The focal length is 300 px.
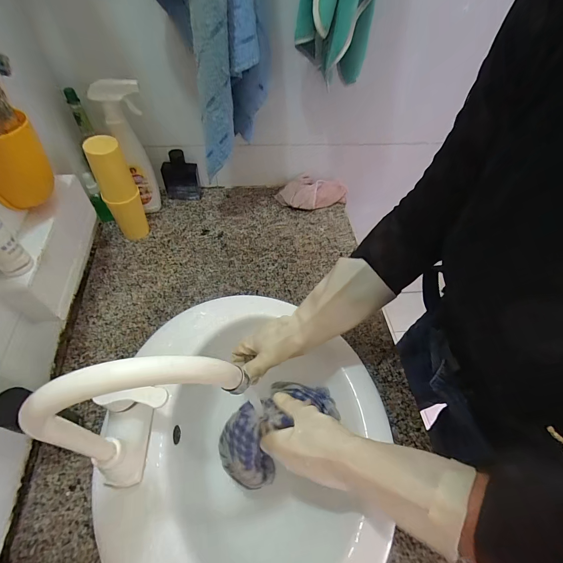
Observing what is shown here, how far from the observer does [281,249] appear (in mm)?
700

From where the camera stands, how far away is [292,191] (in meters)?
0.793

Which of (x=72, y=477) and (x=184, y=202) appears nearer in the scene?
(x=72, y=477)

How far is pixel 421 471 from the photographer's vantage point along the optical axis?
0.287m

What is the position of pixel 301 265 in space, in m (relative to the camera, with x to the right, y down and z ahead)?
(0.043, -0.035, 0.676)

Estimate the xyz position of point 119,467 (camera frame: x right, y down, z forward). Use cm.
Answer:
(-20.2, 23.2, 34.8)

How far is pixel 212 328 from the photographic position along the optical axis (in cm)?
54.7

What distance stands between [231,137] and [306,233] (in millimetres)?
271

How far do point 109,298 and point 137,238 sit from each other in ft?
0.582

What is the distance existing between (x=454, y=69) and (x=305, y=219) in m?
0.473

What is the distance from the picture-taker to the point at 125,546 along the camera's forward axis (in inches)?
13.74

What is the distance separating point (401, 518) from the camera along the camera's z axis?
294 millimetres

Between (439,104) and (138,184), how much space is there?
0.746 meters

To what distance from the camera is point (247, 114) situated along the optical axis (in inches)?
24.04

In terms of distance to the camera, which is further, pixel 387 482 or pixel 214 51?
pixel 214 51

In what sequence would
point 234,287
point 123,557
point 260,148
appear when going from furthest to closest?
1. point 260,148
2. point 234,287
3. point 123,557

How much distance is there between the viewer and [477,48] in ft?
2.368

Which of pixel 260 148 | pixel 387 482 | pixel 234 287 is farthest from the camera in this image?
pixel 260 148

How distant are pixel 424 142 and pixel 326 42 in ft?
1.380

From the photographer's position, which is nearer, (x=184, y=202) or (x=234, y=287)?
(x=234, y=287)

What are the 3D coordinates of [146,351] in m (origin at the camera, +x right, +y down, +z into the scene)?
(-0.236, 0.123, 0.504)

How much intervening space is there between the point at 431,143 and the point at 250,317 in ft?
2.210

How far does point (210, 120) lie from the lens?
1.775ft
